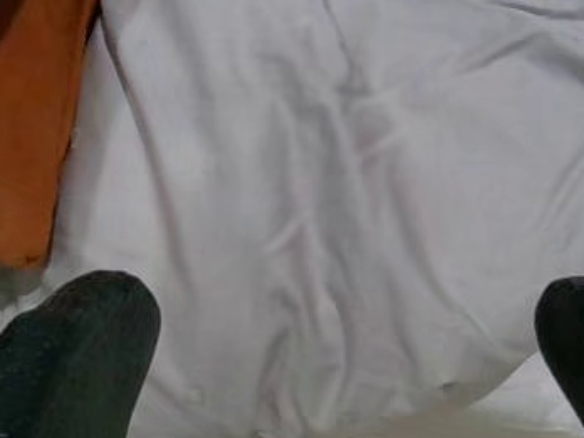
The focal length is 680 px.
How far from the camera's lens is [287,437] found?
0.336 meters

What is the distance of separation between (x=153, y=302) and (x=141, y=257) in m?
0.218

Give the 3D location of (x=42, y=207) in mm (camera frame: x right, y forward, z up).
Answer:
(-114, 315, 5)

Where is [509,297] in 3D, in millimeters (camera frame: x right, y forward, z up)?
(100, 309, -36)

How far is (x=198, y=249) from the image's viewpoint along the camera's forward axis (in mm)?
317

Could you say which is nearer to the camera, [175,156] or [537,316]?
[537,316]

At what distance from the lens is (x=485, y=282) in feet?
1.018

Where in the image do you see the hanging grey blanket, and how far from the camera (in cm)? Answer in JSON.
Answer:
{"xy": [410, 170], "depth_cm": 32.2}

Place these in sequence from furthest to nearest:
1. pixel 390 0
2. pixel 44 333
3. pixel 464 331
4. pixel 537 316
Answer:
pixel 390 0, pixel 464 331, pixel 537 316, pixel 44 333

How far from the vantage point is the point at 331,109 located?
32.9 cm

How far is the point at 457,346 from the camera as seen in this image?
0.306 metres

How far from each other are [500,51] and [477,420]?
0.190m

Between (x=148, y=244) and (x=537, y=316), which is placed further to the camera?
(x=148, y=244)

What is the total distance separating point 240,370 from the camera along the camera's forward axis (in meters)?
0.319

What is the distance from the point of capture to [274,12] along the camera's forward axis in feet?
1.131

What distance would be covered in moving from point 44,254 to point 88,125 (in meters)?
0.065

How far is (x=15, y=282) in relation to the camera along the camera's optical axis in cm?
33.5

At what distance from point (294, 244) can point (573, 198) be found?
0.134 m
